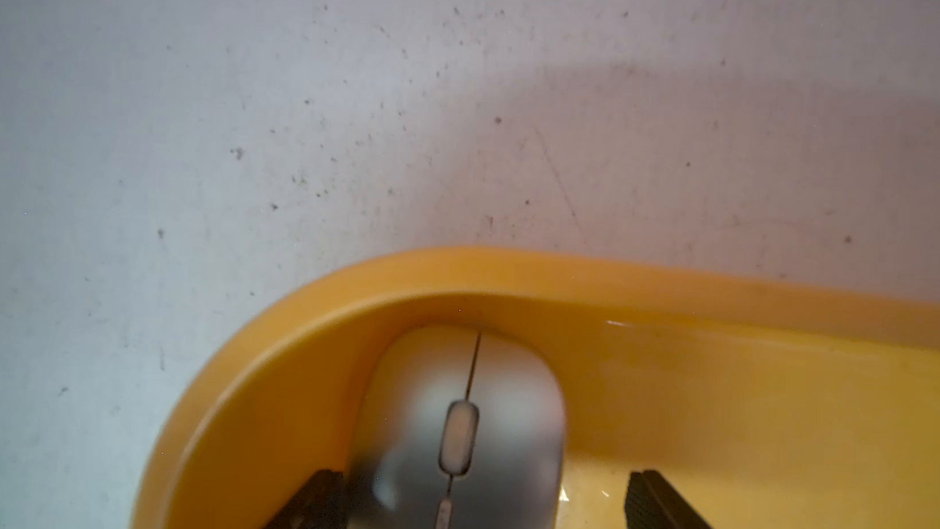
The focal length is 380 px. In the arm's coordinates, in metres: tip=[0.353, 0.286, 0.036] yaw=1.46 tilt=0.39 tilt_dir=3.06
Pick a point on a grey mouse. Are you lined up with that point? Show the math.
Grey mouse: at (454, 474)
Spot straight below the gripper: (500, 494)
Error right in the picture ~ -0.011 m
Error up in the picture ~ 0.008 m
Picture right, in the arm's axes = (cos(yaw), sin(yaw)) = (cos(1.46), sin(1.46)) = (0.111, 0.994)
Picture up, in the arm's axes = (-sin(yaw), cos(yaw)) = (-0.994, 0.111)
Move = error right * picture right + error up * picture up = -0.011 * (0.111, 0.994) + 0.008 * (-0.994, 0.111) = (-0.009, -0.010) m
New position = tip + move = (0.353, 0.286) + (-0.009, -0.010) = (0.344, 0.276) m
Distance to move = sqrt((-0.009)**2 + (-0.010)**2) = 0.013 m
Lined up (within 0.02 m)? 0.013 < 0.02, so yes
